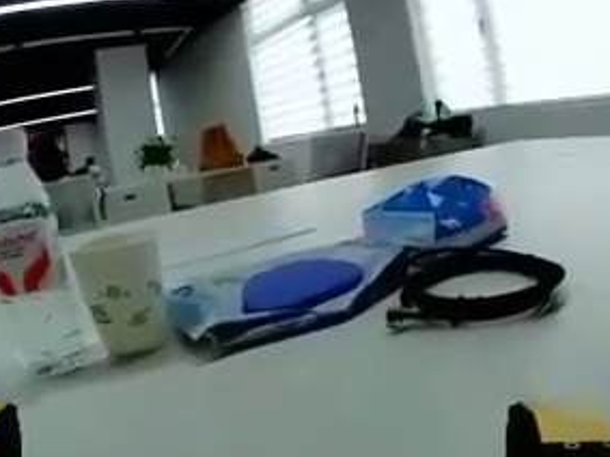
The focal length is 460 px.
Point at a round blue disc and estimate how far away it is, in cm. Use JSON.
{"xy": [298, 285], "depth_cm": 37.8}
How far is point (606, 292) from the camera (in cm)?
26.3
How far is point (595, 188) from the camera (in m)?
0.59
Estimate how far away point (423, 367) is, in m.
0.24
